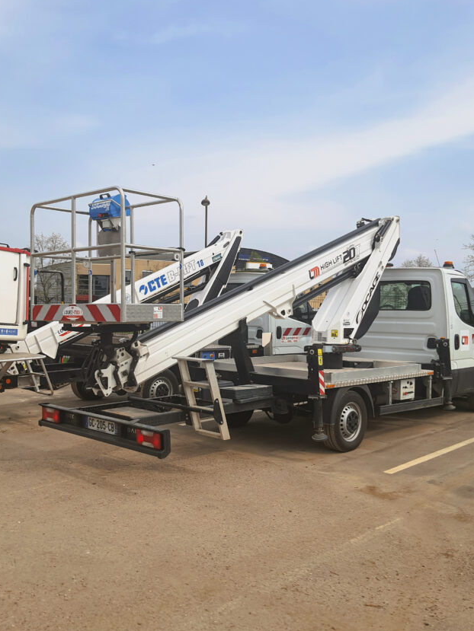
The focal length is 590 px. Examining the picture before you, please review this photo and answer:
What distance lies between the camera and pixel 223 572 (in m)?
3.98

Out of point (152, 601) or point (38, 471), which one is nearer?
point (152, 601)

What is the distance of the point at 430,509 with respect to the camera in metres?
5.25

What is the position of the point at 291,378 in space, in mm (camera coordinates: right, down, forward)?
(659, 767, 7186)

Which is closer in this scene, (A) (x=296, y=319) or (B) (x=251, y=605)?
(B) (x=251, y=605)

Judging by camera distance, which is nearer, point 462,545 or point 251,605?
point 251,605

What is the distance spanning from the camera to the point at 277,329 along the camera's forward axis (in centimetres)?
1151

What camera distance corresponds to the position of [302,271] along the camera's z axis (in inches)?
305

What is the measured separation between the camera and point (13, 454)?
7.17 meters

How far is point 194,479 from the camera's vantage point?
6.16 metres

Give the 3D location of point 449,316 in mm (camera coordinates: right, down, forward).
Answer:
(3209, 12, 9013)

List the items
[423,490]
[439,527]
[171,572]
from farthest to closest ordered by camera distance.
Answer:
[423,490] → [439,527] → [171,572]

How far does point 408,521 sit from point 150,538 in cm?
215

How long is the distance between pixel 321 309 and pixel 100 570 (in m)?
5.37

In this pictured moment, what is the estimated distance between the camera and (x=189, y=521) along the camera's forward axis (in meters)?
4.91

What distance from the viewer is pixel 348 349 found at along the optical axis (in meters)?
8.01

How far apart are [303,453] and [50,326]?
16.1 ft

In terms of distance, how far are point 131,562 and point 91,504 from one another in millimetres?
1333

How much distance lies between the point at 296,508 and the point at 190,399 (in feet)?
5.86

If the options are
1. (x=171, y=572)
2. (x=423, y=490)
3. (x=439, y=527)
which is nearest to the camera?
(x=171, y=572)

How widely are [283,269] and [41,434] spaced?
413 centimetres

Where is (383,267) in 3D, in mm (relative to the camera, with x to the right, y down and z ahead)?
(2245, -735, 9108)

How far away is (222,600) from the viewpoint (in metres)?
3.62
